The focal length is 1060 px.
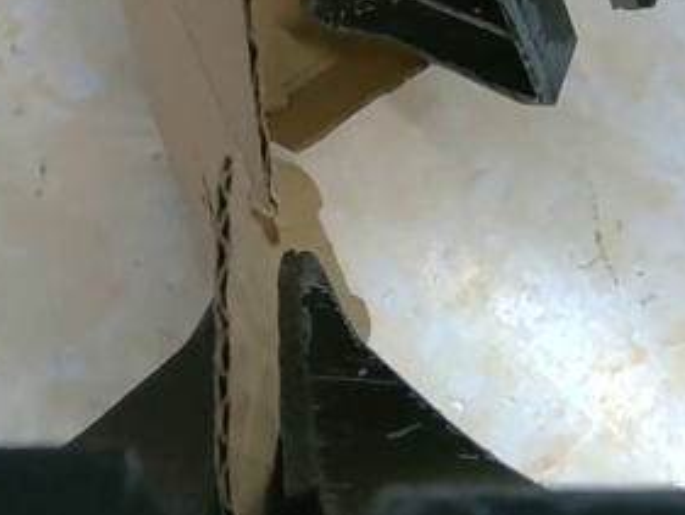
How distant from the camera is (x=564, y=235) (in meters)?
0.335

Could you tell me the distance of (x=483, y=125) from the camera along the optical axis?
1.102ft

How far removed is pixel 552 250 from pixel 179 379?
245 millimetres

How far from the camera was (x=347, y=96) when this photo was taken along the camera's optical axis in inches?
12.84

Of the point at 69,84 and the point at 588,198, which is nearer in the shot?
the point at 69,84

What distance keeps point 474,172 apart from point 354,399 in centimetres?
24.3

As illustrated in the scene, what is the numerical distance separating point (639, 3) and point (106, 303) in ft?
0.547

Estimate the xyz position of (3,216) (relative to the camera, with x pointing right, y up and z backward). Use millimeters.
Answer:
(-99, 12, -303)

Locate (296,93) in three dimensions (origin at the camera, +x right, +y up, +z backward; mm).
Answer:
(-15, 51, -323)

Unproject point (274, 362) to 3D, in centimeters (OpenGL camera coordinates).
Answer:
(-0.7, -1.0, -10.5)

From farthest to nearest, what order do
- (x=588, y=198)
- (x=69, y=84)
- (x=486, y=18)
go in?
(x=588, y=198) > (x=69, y=84) > (x=486, y=18)

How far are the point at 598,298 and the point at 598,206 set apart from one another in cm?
2.9

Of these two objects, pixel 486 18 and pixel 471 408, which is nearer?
pixel 486 18

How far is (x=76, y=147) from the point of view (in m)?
0.311

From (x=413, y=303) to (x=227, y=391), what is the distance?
227 mm

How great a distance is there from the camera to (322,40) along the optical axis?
0.325 meters

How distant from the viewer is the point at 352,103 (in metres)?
0.326

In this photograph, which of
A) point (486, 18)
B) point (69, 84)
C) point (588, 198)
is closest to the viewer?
point (486, 18)

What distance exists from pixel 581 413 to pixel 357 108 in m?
0.114

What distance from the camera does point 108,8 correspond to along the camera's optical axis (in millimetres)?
320

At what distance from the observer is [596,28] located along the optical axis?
0.349 m

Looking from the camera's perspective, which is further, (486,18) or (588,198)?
(588,198)

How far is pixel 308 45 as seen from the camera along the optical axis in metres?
0.324
